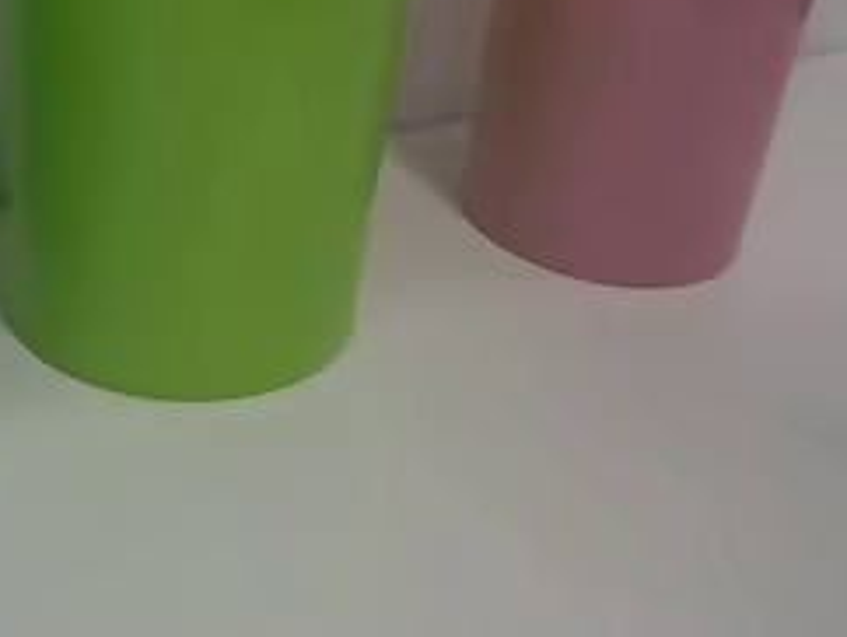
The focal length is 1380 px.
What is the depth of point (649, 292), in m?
0.647
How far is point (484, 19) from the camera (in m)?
0.748
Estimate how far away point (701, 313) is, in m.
0.634
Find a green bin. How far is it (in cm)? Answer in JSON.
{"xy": [211, 15], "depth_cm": 44.7}
